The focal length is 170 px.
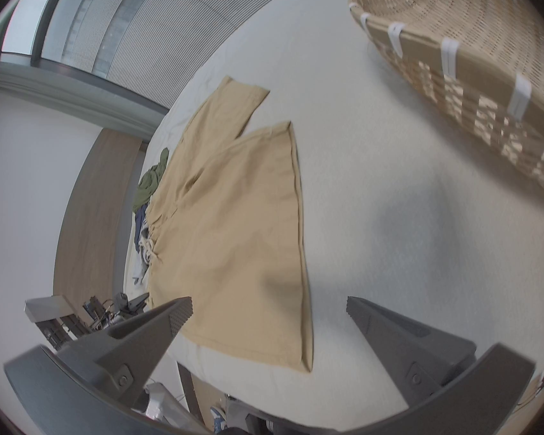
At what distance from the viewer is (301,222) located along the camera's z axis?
0.14m

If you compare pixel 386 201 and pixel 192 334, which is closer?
pixel 386 201

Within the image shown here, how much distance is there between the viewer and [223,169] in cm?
22.2

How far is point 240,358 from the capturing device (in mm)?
150

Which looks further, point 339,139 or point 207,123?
point 207,123

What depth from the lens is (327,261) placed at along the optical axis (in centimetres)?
11.8

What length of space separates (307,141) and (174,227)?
0.29 metres

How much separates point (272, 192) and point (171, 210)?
271 mm

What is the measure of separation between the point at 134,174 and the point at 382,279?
5.117 feet

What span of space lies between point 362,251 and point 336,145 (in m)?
0.09

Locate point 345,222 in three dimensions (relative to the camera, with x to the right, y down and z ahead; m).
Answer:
(0.053, 0.004, 0.116)

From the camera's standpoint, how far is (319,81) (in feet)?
0.51

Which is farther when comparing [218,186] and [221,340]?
[218,186]

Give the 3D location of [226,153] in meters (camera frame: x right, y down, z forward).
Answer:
(-0.064, -0.090, 0.220)

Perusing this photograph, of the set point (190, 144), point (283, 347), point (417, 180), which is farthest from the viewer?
point (190, 144)

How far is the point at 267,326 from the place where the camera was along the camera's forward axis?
139 millimetres

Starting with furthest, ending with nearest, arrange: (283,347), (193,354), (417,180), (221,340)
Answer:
(193,354) → (221,340) → (283,347) → (417,180)

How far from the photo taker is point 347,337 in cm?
9.5

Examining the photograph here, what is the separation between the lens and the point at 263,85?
22.8cm

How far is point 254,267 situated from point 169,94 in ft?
5.81

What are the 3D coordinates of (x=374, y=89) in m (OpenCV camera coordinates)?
(0.093, -0.115, 0.112)

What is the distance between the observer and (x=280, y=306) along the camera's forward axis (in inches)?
5.33

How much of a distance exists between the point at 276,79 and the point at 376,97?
0.17 meters
